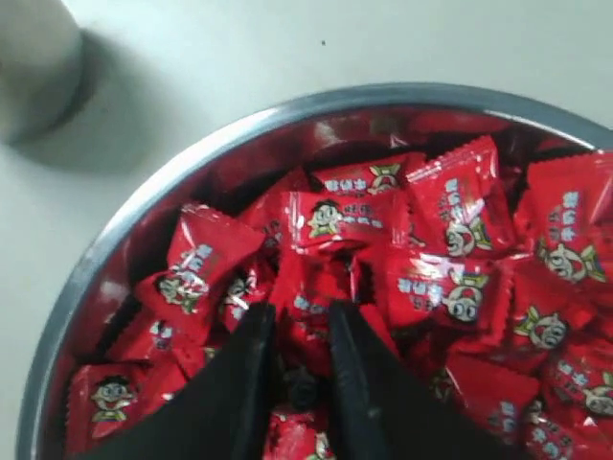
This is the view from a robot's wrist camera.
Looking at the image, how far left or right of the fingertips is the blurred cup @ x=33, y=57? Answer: left by 0.092 m
